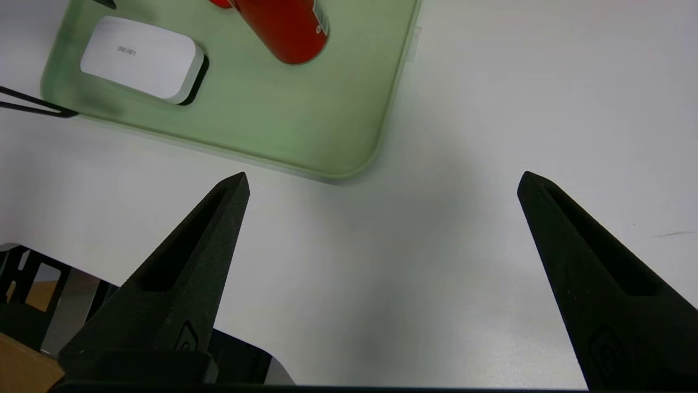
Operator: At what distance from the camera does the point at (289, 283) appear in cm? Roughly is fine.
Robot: ~28 cm
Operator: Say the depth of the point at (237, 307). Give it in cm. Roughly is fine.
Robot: ~29 cm
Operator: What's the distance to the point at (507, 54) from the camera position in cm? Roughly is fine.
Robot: ~26 cm
